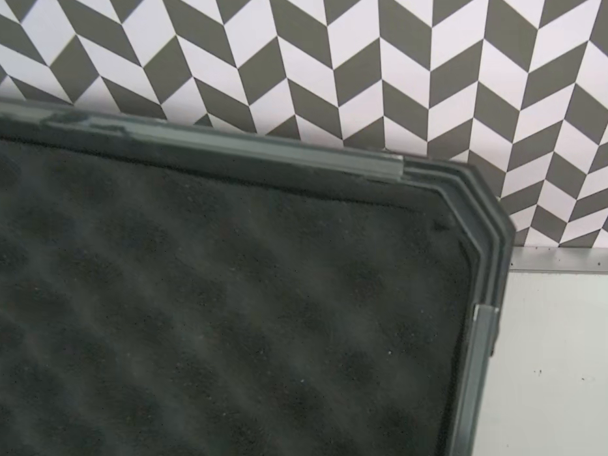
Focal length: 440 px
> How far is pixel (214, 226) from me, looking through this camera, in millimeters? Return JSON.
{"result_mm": 190}
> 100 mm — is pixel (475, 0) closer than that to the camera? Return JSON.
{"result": false}
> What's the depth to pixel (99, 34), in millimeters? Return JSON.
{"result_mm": 261}
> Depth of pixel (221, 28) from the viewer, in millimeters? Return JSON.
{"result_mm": 245}
